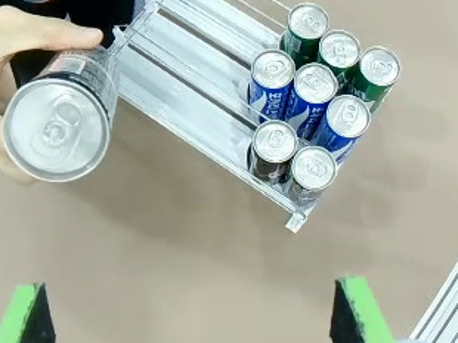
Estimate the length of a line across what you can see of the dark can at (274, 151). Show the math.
Physical size ~ 4.7 cm
Opposite edges: (252, 144), (291, 157)
Apparent size = sqrt((291 - 252)**2 + (157 - 144)**2) = 41 px
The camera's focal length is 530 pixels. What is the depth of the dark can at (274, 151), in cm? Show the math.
Distance = focal length * physical size / apparent size = 530 * 4.7 / 41 = 60.8 cm
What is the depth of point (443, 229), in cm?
67.6
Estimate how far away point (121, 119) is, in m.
0.755
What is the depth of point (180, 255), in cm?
68.7
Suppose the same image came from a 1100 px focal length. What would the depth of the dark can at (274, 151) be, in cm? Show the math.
Distance = focal length * physical size / apparent size = 1100 * 4.7 / 41 = 126.1 cm
